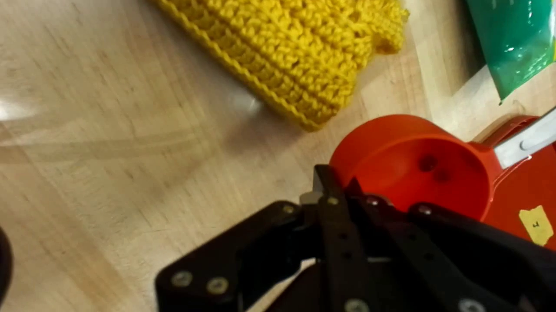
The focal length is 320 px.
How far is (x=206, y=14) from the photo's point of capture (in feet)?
0.521

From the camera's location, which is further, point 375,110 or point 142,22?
point 375,110

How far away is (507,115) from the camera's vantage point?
11.60 inches

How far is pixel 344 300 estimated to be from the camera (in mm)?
71

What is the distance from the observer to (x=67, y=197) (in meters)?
0.204

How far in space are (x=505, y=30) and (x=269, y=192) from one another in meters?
0.201

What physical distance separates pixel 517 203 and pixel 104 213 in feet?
1.168

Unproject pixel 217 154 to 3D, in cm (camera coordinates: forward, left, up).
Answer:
(22.3, 4.3, 0.1)

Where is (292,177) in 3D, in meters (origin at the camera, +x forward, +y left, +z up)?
(0.243, -0.011, -0.016)

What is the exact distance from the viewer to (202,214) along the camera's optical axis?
9.16 inches

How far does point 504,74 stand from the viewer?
23.6cm

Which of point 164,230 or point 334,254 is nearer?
point 334,254

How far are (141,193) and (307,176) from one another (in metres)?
0.120

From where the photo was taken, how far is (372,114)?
249mm

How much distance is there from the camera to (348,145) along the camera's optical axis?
0.544 feet

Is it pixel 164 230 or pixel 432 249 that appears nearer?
pixel 432 249

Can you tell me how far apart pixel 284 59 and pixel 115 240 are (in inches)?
6.62
